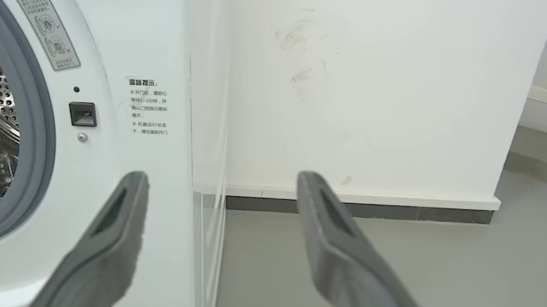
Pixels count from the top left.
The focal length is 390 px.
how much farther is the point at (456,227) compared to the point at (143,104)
Approximately 766mm.
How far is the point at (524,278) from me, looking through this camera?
Somewhere near 914mm.
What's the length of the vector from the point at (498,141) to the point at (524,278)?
Best guess: 312mm.
